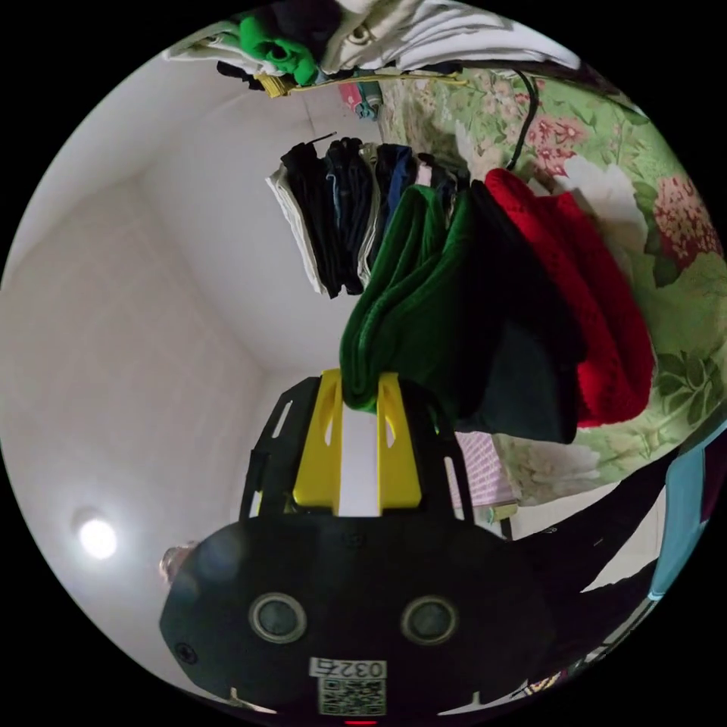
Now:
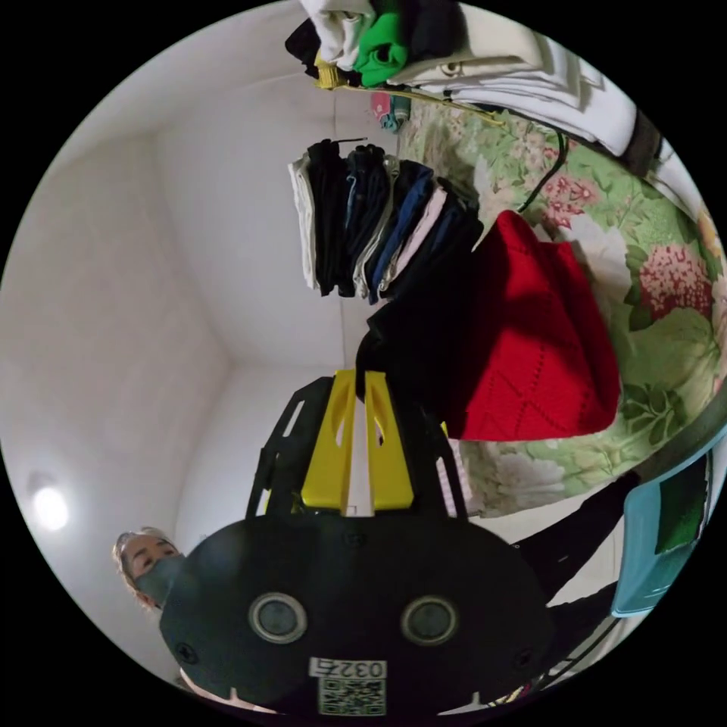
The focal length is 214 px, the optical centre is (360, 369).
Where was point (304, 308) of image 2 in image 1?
[325, 310]
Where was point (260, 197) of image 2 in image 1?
[259, 211]
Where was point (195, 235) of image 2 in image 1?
[206, 260]
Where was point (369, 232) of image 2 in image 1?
[363, 225]
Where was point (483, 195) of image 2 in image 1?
[470, 161]
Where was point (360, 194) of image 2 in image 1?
[344, 190]
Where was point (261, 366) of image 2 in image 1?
[294, 373]
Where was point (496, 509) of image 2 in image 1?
[533, 497]
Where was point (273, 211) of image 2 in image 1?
[275, 222]
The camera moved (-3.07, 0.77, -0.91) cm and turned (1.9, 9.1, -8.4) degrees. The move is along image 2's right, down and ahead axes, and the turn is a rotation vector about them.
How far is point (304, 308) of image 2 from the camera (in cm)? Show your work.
Same point in image 1: (325, 310)
Lens distortion: small
Corrected for the turn = (325, 310) rotated by (-1.9, -9.1, 8.4) degrees = (298, 308)
Shift in x = 298 - 304 = -6 px, too small to triangulate
Estimated depth: about 178.5 cm
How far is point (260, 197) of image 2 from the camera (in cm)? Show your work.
Same point in image 1: (259, 211)
Lens distortion: too large to triangulate
Estimated depth: about 104.3 cm
